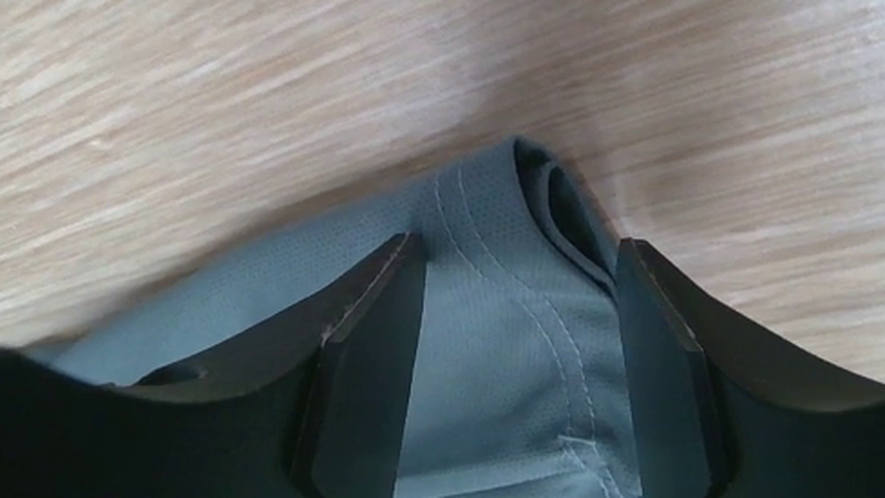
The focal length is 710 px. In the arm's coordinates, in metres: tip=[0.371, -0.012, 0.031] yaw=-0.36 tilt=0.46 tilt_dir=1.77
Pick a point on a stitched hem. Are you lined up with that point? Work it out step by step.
Stitched hem: at (551, 330)
Spot straight below the gripper: (519, 244)
Gap right in the image ≈ 0.006 m
Gap up in the image ≈ -0.029 m
Image right, in the arm's axes = (cos(yaw), sin(yaw)) = (cos(-0.36), sin(-0.36)) = (0.936, -0.352)
Image up, in the arm's axes = (-sin(yaw), cos(yaw)) = (0.352, 0.936)
Move = gap right × image right + gap up × image up = 0.006 × (0.936, -0.352) + (-0.029) × (0.352, 0.936) = (-0.005, -0.029) m
Target = tip + move = (0.371, -0.012) + (-0.005, -0.029) = (0.366, -0.041) m
Distance to move = √((-0.005)² + (-0.029)²) = 0.029 m
Lined up (within 0.02 m)? 0.029 ≥ 0.02, so no
